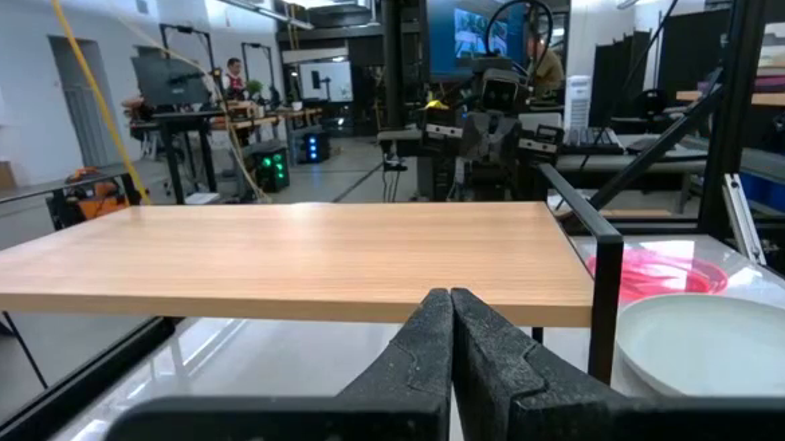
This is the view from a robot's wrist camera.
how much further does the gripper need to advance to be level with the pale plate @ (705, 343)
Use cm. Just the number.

25.8

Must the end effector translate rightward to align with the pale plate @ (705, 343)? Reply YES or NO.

YES.

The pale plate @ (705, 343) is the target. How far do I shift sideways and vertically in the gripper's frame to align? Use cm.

27.0 right, then 17.9 down

